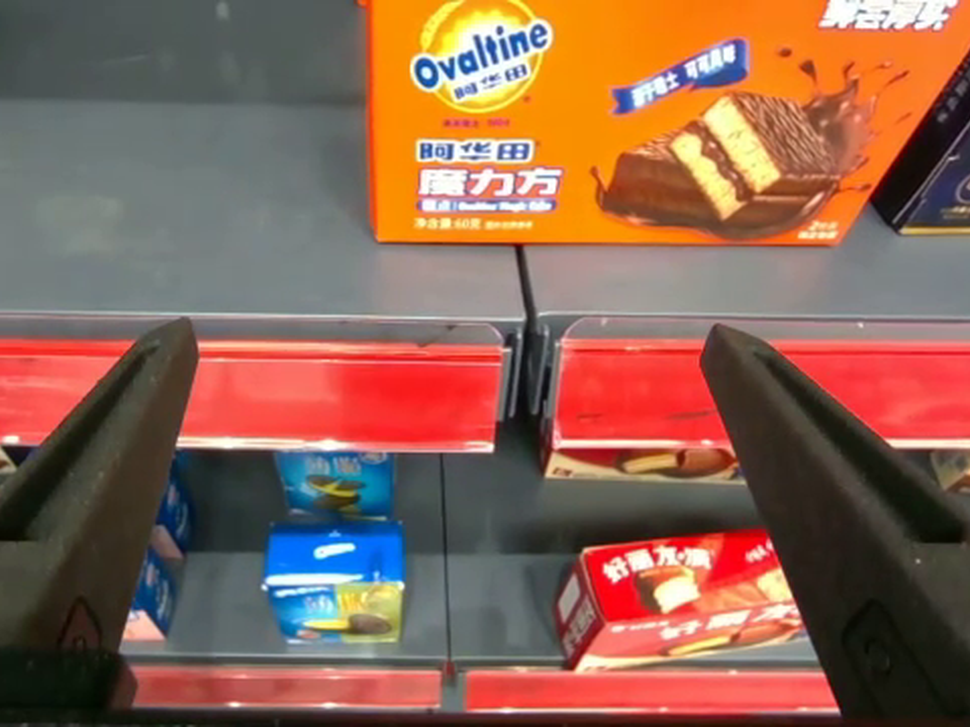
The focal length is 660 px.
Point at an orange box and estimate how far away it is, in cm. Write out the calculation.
Location: (633, 122)
Endpoints: (368, 123), (918, 123)
Size in the image = 918 - 368 = 550 px
True size ~ 17.9 cm
Distance = focal length * true size / size in the image = 660 * 17.9 / 550 = 21.5 cm
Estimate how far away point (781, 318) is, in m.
0.231
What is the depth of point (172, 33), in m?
0.353
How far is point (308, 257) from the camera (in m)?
0.247
